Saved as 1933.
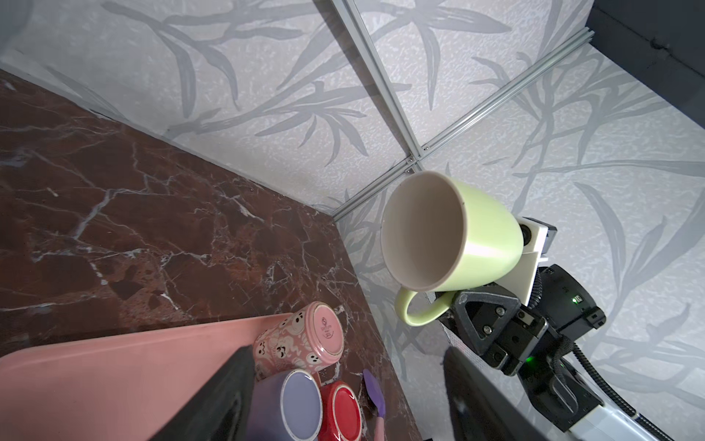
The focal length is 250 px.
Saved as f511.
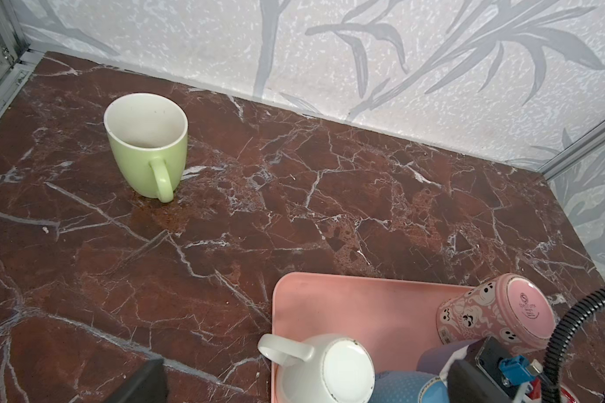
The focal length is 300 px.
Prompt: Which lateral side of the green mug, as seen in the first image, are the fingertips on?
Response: Left.

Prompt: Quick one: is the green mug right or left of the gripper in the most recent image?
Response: Left.

